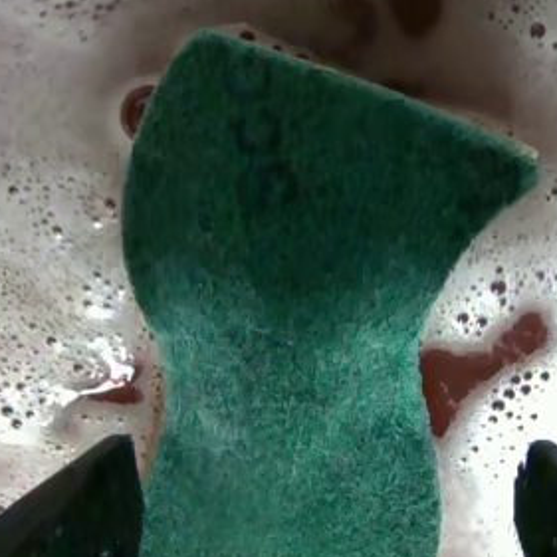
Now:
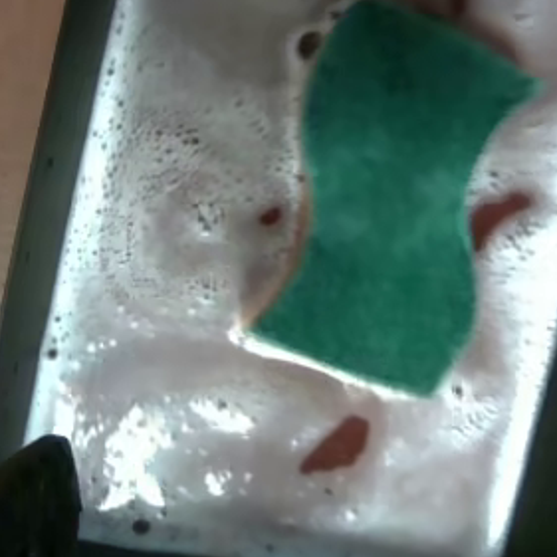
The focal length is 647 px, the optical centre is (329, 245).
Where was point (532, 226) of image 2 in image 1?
[534, 378]
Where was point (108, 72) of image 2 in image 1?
out of view
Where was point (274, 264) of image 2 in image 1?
hidden
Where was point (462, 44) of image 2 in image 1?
[391, 111]
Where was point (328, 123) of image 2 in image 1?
[160, 265]
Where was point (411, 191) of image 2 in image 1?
[312, 372]
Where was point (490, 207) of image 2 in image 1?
[468, 346]
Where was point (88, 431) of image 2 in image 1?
out of view
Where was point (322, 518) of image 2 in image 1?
out of view
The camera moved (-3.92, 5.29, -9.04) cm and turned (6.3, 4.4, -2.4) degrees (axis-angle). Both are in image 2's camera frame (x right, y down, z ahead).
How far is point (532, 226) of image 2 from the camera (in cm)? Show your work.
Match in image 1: (534, 378)
Lens distortion: small
Without the rotation = (534, 378) rotated by (-6.3, -4.4, 2.4) degrees = (478, 458)
Disparity in y = 458 - 226 = 232 px
Pixels from centre = 458 - 245 = 213 px
Depth = (focal length * move down - pixels from centre * move ahead) / disparity = (647 * 5.29 - 213 * (-9.04)) / 232 = (3422.63 - (-1925.52)) / 232 = 5348.15 / 232 = 23.1 cm
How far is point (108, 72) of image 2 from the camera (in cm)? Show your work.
Match in image 1: out of view, so can't triangulate
Depth ~ 20.6 cm
